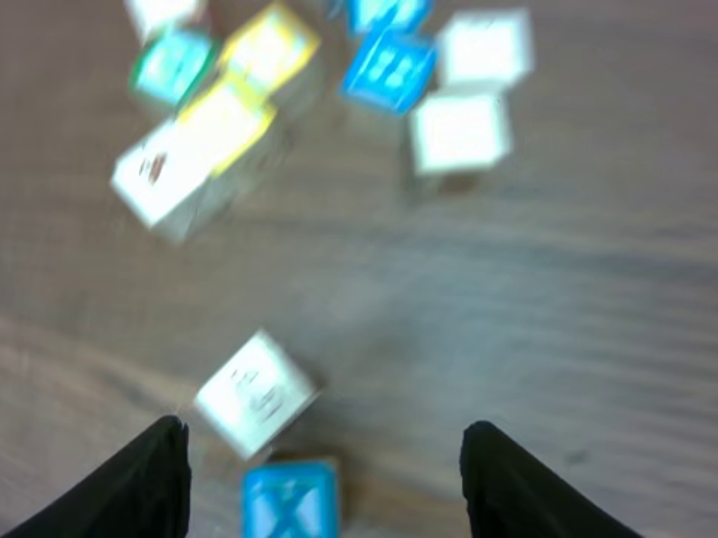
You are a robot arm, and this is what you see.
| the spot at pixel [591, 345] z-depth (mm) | 196 |
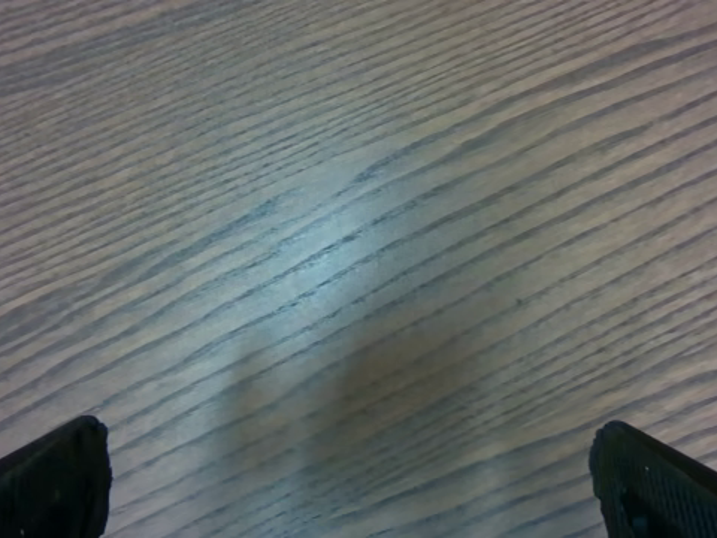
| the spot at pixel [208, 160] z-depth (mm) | 191 |
